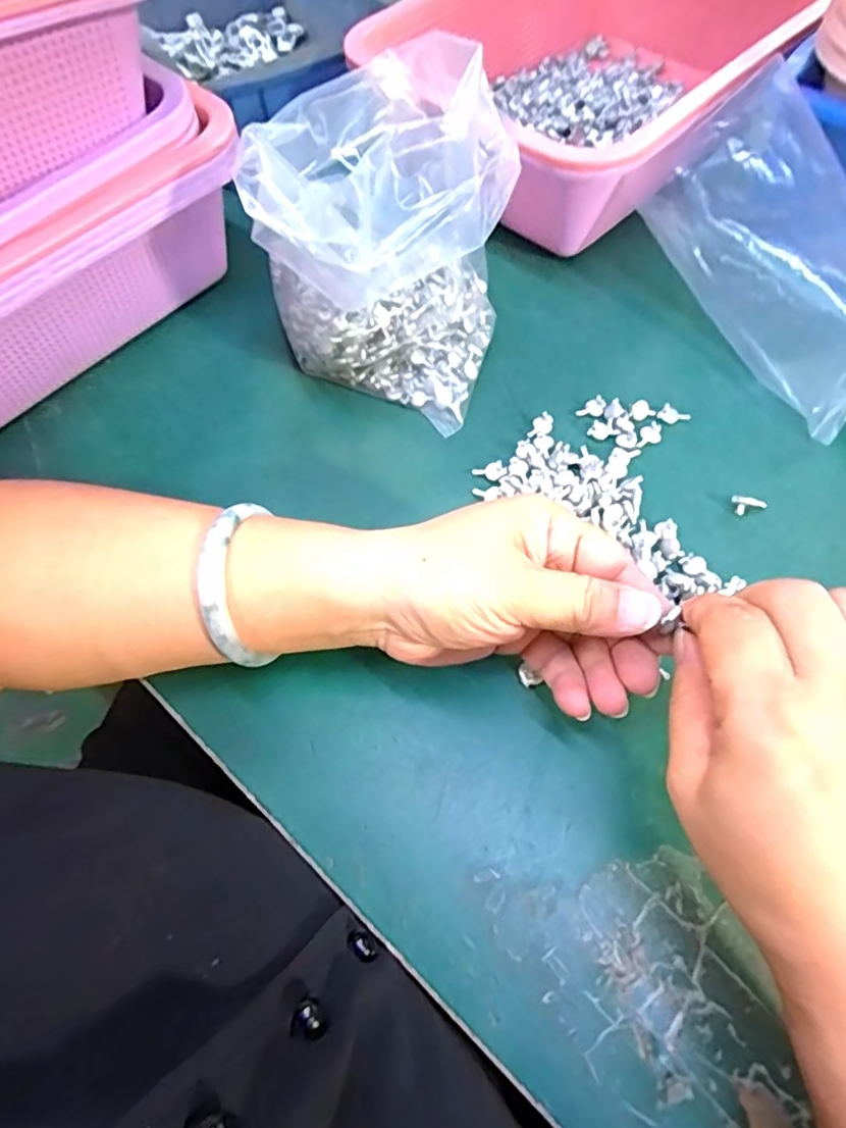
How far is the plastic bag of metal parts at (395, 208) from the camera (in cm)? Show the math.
Opposite edges: (440, 31), (440, 433)
Actual span ≈ 22.4 cm
Apparent span = 433 − 31 = 402 px
Focal length ≈ 620 px
Depth = focal length × actual span / apparent span = 620 × 22.4 / 402 = 34.5 cm
